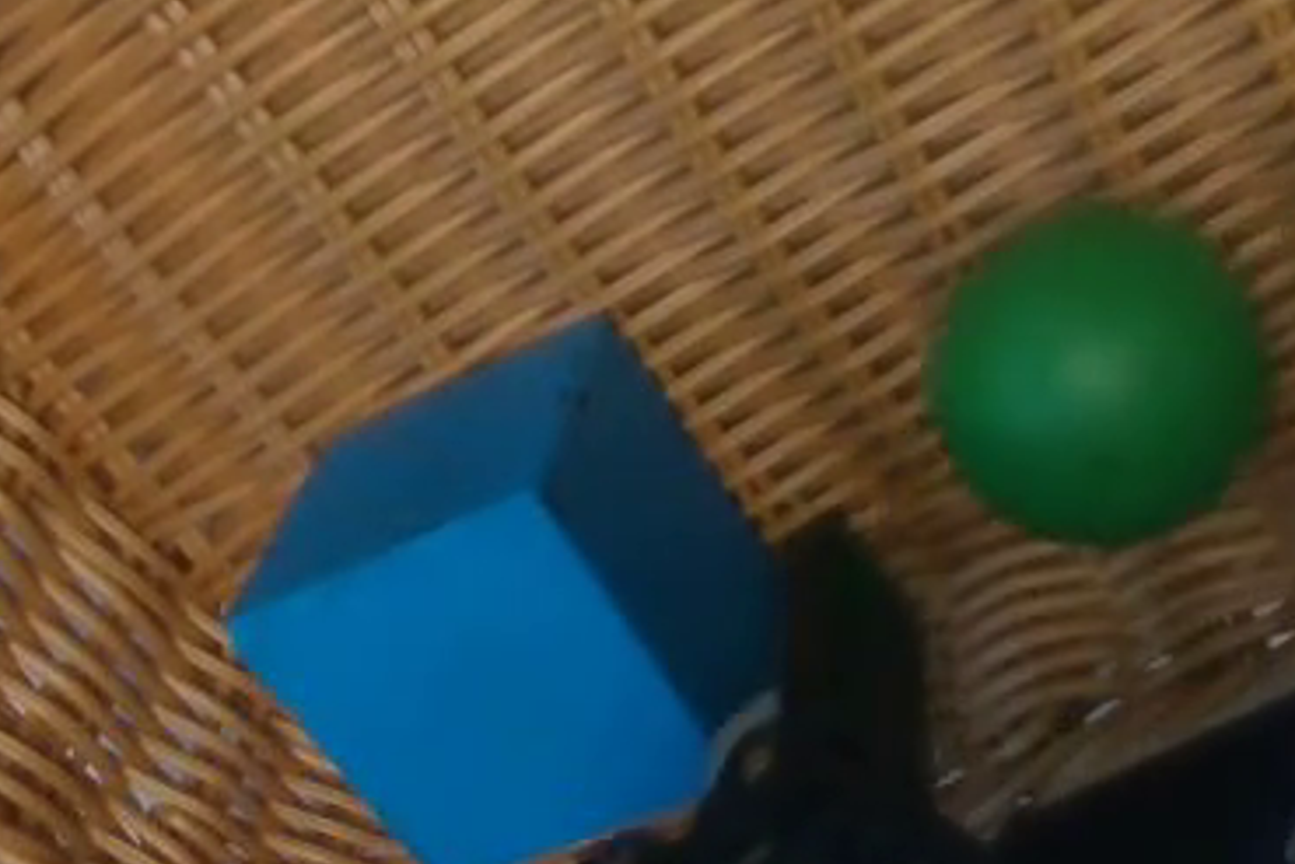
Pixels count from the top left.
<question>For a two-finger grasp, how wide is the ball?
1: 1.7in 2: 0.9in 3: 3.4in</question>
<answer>1</answer>
